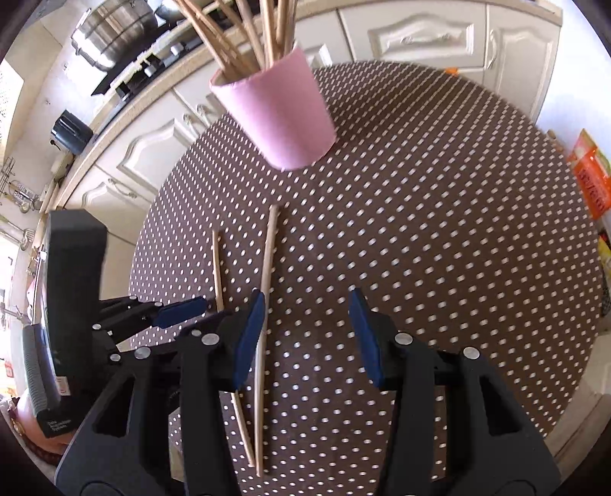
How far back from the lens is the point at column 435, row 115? Roughly 19.7 centimetres.
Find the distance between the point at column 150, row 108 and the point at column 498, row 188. Roughly 66.4 centimetres in a straight line.
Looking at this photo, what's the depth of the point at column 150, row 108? The camera is 41.7 centimetres from the point at column 150, row 108.
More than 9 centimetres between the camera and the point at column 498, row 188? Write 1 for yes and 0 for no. 1
